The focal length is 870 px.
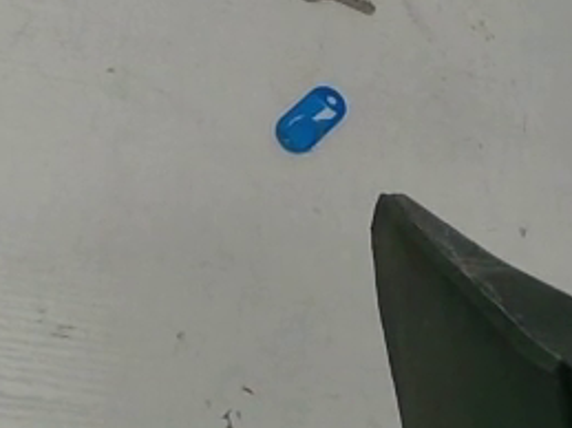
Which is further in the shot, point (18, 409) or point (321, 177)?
point (321, 177)

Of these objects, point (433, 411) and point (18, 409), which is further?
point (18, 409)

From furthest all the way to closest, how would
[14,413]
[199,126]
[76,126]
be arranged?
[199,126]
[76,126]
[14,413]

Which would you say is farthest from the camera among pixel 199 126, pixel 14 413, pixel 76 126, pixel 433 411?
pixel 199 126

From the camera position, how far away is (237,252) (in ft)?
1.38

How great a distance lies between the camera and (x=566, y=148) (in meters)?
0.52

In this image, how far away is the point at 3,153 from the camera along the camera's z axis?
38.8 centimetres

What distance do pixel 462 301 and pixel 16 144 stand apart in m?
0.33

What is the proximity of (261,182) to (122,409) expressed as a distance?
0.13 meters

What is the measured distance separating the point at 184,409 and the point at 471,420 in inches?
11.91

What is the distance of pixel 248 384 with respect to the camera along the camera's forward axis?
0.40m

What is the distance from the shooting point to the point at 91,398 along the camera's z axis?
0.37 m

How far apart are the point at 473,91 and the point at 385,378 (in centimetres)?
17.9

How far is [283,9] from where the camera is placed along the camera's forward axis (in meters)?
0.47

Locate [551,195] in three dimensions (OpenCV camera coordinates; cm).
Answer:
(14.9, -1.2, 50.7)

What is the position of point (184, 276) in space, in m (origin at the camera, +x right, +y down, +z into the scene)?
(-0.047, 0.028, 0.405)

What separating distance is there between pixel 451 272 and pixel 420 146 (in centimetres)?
38.1

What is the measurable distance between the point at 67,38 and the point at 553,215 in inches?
11.17

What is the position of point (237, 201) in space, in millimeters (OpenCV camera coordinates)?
(-24, -7, 428)

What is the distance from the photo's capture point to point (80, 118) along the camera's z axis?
0.41m

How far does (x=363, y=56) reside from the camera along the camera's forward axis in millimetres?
487

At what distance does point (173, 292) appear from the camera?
40.1cm

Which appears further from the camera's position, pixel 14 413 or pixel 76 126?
pixel 76 126
